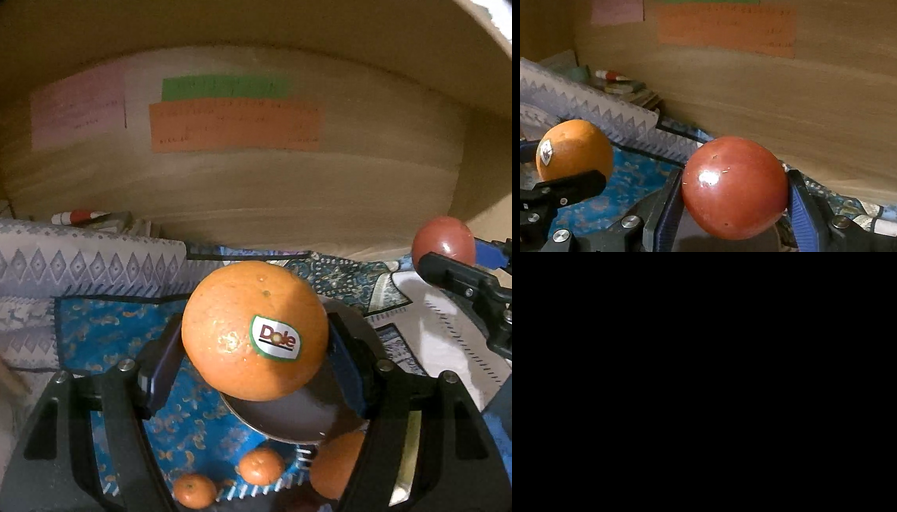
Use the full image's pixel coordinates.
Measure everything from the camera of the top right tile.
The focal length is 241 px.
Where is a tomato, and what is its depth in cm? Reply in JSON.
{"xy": [735, 187], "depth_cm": 9.0}
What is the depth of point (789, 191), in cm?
10.3
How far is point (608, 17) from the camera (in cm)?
36.4
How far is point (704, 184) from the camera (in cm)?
9.4
